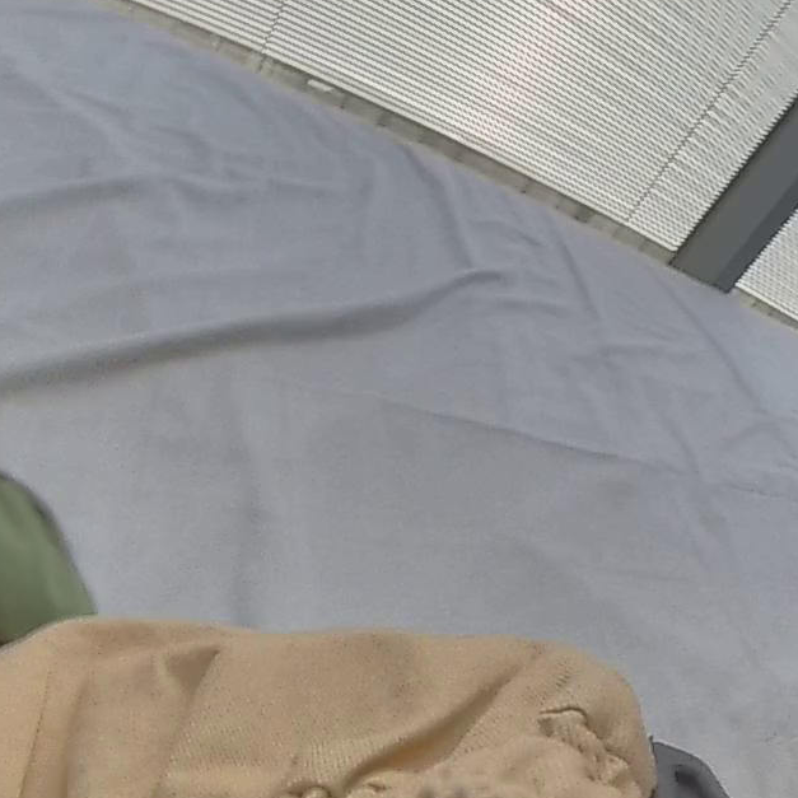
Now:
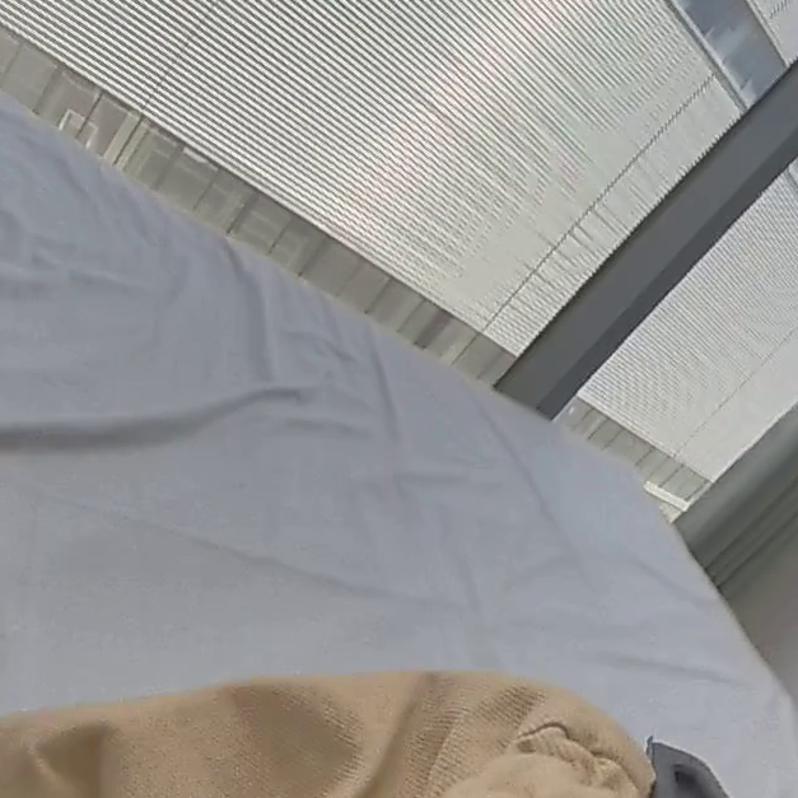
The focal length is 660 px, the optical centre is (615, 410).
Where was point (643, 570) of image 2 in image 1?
out of view
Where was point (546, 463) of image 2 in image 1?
[732, 336]
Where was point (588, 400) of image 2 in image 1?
[762, 272]
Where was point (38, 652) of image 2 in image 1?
[309, 530]
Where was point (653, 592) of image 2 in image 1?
out of view
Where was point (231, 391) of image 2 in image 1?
[439, 277]
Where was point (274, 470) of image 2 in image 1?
[493, 348]
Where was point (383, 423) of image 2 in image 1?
[580, 301]
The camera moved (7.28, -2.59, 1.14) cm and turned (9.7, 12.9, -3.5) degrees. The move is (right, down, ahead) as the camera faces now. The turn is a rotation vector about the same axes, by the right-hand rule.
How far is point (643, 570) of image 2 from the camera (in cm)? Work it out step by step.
Match in image 1: out of view, so can't triangulate
Depth by eye: about 123.0 cm
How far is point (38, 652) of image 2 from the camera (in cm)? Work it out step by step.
Match in image 1: (309, 530)
Lens distortion: too large to triangulate
Depth by eye: about 30.8 cm
